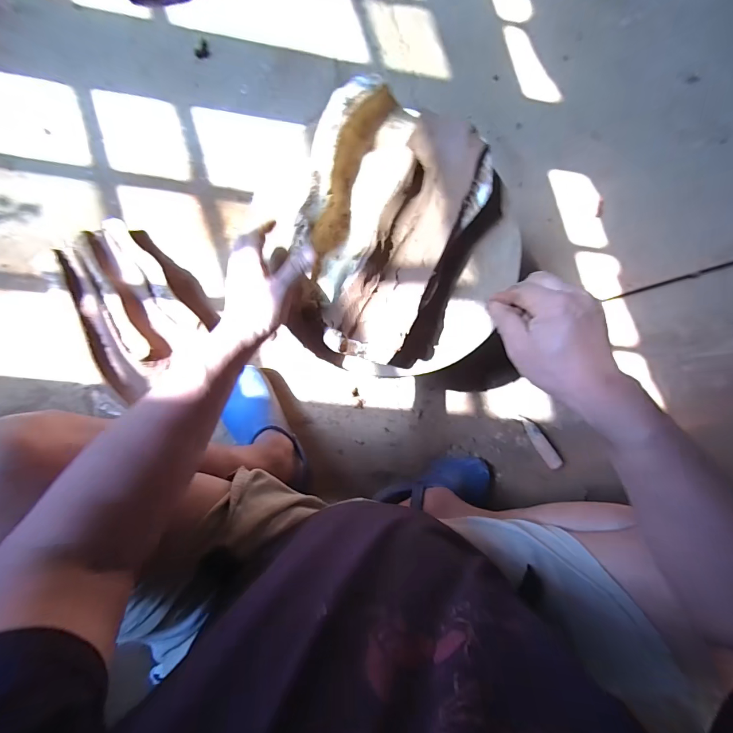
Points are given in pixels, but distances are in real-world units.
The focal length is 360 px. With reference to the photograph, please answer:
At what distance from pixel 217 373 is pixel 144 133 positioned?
28.15 inches

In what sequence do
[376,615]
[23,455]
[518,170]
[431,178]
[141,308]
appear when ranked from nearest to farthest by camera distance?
[376,615], [23,455], [431,178], [141,308], [518,170]

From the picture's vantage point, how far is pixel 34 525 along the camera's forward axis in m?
0.243

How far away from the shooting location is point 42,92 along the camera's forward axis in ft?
2.410

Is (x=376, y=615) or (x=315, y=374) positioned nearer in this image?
(x=376, y=615)

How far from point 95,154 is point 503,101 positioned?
0.926m

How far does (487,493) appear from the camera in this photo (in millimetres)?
780

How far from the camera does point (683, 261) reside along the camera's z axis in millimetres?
955

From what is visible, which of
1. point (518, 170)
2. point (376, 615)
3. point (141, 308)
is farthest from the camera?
point (518, 170)

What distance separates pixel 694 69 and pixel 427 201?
1130 millimetres

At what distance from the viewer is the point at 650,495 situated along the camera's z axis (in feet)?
1.008

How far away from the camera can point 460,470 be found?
2.456 ft

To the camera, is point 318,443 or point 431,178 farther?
point 318,443

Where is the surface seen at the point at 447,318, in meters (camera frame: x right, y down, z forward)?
(0.120, -0.072, 0.543)

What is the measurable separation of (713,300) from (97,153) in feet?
4.813

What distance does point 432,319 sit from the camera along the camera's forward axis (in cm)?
53.0

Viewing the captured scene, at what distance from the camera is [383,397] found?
0.806 meters

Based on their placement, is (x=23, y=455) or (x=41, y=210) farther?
(x=41, y=210)

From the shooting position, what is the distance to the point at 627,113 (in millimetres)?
961

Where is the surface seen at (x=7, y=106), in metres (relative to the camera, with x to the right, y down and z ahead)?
(-0.718, -0.520, 0.728)

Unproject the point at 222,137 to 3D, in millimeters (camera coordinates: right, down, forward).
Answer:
(-312, -496, 787)

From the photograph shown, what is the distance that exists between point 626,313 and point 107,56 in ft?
4.256

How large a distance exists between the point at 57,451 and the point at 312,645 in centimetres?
27.2
